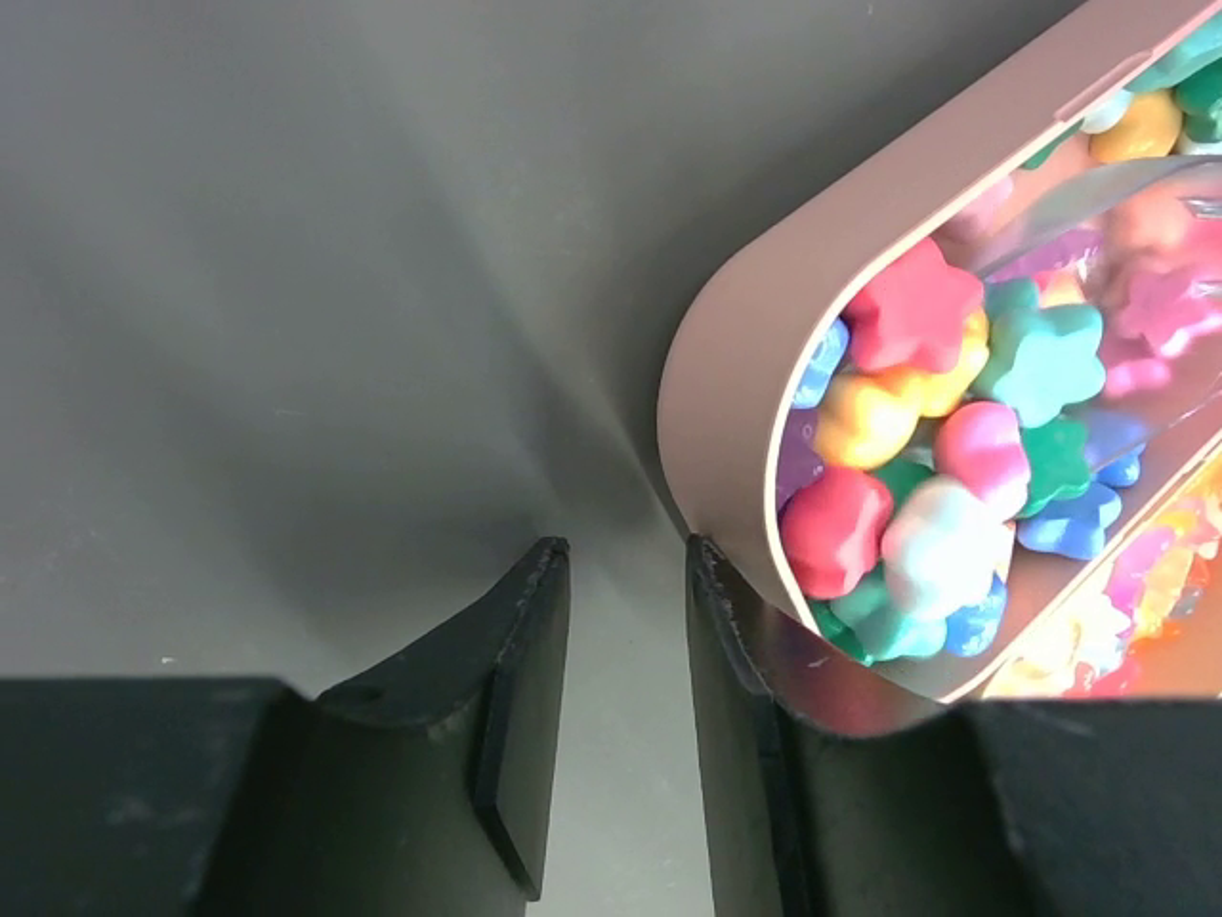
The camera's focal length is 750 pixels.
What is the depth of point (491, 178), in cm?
12.5
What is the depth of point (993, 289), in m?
0.147
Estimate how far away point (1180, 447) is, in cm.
18.1
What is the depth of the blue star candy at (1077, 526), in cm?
17.0
